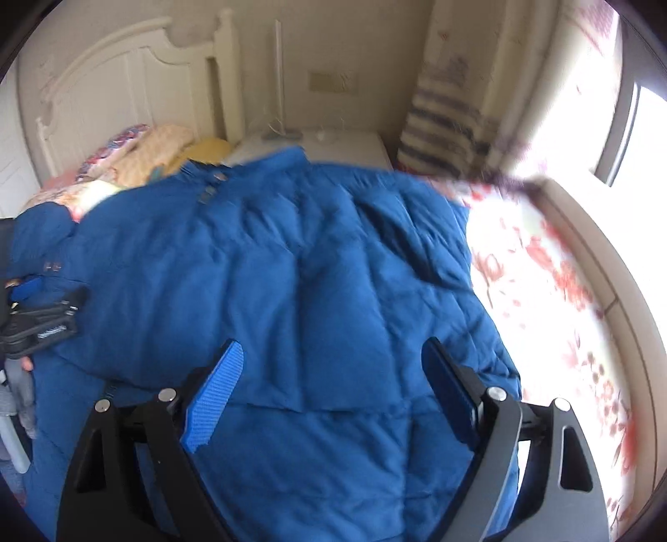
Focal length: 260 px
Is the separation between pixel <545, 259> and the camera under 0.36 metres? Yes or no?
Answer:
yes
Is the separation between pixel <262, 179> and the camera under 0.4 metres? Yes or no?
Answer:
yes
Is the separation between pixel <212, 459> and the camera under 0.073 metres? Yes or no?
Answer:
no
Is the separation between pixel <238, 92> and the camera under 0.3 metres? Yes or no?
Answer:
no
Is the separation between pixel <412, 153> and the camera under 1.5 metres? Yes or no?
Answer:
yes
